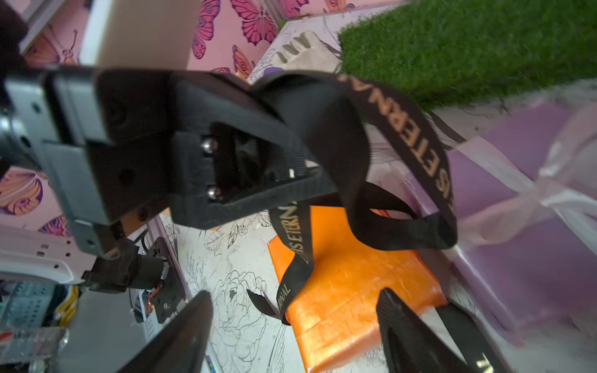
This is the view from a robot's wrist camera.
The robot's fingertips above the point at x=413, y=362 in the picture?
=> Yes
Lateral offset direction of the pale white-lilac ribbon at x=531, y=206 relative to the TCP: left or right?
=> Right
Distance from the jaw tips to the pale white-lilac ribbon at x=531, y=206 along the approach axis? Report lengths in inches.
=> About 2.7 inches
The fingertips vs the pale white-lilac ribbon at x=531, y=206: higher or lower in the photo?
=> Lower
